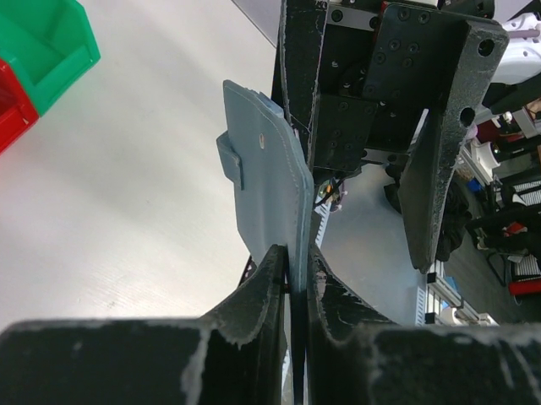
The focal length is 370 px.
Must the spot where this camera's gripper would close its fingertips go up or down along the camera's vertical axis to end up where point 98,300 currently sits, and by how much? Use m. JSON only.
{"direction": "down", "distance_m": 0.090}

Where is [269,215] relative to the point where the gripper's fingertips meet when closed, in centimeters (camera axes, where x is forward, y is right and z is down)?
(0.3, -1.0, -1.4)

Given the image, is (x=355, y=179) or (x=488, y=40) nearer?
(x=488, y=40)

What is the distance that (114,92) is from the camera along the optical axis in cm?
50.6

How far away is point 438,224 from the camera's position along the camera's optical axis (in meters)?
0.170

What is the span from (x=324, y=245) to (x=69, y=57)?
48.8cm

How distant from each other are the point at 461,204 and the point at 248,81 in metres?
0.658

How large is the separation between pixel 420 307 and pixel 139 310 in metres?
0.667

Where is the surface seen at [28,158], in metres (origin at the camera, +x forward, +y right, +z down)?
(0.415, -0.261, -0.048)

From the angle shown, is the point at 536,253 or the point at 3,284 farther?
the point at 536,253

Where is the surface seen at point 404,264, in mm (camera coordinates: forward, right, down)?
(865, 327, 151)

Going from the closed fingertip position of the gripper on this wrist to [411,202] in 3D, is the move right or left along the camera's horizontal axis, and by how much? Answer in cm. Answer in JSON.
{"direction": "right", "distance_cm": 6.8}

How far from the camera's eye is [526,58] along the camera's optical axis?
36.8 cm

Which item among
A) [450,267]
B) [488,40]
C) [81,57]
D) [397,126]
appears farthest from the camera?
[450,267]

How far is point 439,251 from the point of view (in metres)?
0.950

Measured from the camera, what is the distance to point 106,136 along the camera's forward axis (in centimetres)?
47.9

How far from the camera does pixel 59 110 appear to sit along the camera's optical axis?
45.2 centimetres

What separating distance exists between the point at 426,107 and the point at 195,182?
1.309 ft

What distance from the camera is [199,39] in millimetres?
643

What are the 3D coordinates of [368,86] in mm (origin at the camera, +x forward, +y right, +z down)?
(197, 54, -64)

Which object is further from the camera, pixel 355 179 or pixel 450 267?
pixel 450 267

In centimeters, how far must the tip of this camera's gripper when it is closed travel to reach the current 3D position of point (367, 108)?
10.3

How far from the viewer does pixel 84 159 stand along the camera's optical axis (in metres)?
0.454

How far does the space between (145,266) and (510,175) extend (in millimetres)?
4911

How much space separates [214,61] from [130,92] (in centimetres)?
18.8

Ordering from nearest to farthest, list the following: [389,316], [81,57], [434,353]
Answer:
[434,353], [81,57], [389,316]

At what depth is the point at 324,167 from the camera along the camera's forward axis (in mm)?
231
